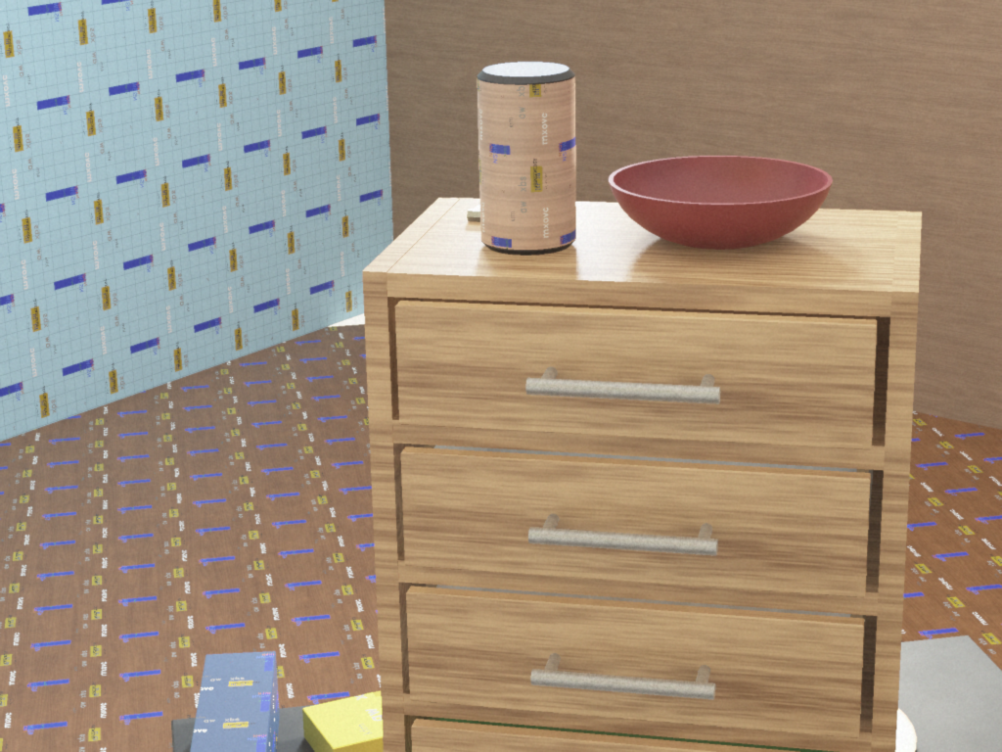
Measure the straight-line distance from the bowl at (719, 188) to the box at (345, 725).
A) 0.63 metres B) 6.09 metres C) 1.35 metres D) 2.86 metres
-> A)
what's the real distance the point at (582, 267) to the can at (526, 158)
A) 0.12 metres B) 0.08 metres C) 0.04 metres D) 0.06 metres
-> B)
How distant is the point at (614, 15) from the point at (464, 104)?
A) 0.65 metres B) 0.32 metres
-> A)
